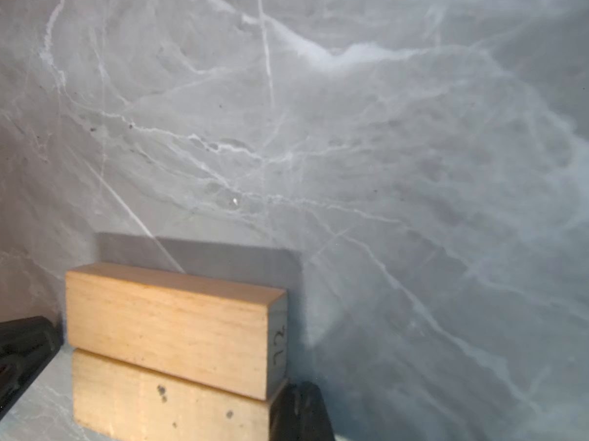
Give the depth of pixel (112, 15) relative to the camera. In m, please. Maybe 0.113 meters.
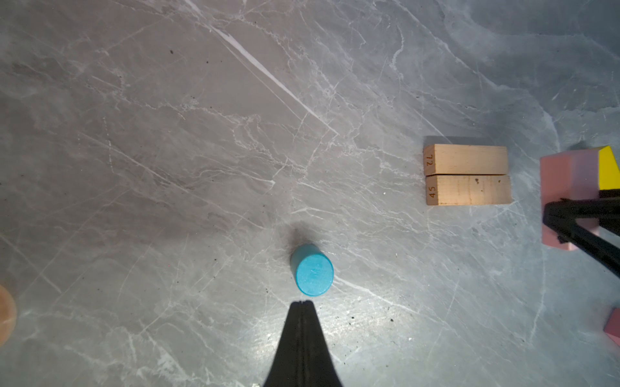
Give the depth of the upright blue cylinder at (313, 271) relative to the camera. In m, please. Maybe 0.154 meters.
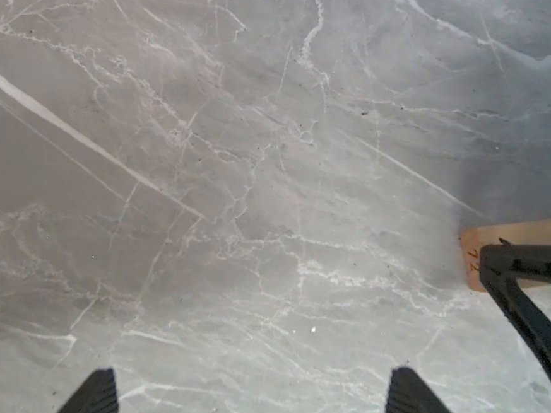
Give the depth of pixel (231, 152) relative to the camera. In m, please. Maybe 0.190 meters.
